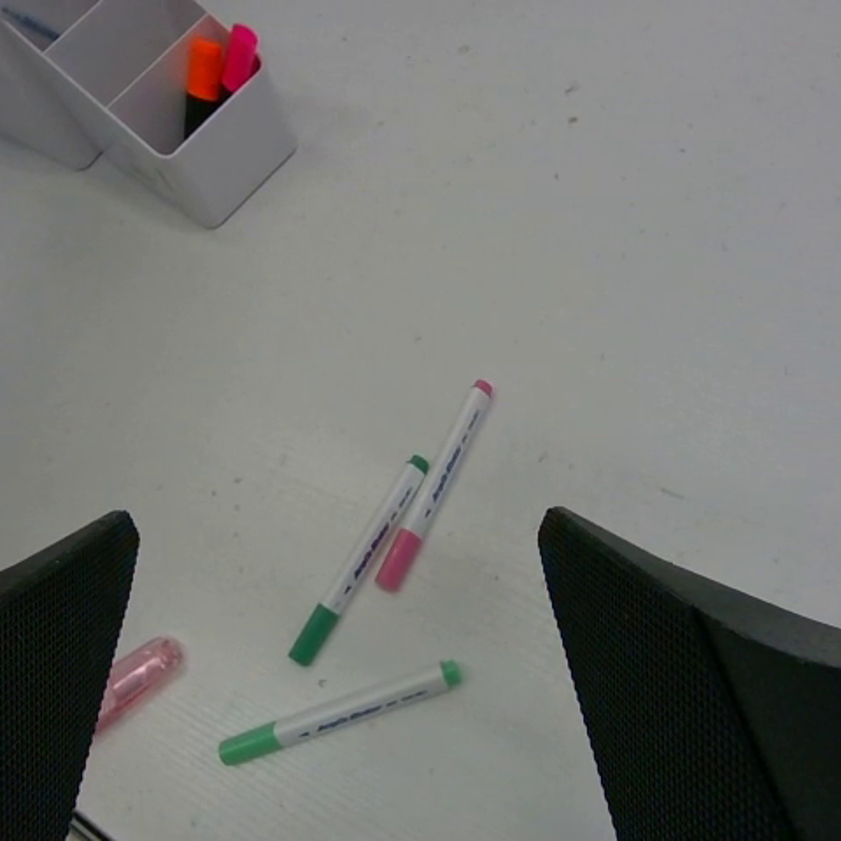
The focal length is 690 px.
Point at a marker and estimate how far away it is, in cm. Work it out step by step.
Pixel: (361, 705)
Endpoints: (219, 755), (459, 671)
Apparent size = √((459 − 219)² + (755 − 671)²) = 254 px
Physical size ≈ 12.2 cm
Depth = focal length × physical size ÷ apparent size = 690 × 12.2 ÷ 254 = 33.1 cm
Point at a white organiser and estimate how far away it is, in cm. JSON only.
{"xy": [93, 91], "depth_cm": 45.9}
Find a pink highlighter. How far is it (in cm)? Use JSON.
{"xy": [151, 664], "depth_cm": 35.8}
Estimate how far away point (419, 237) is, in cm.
43.4
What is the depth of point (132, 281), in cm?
48.5
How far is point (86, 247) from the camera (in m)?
0.511
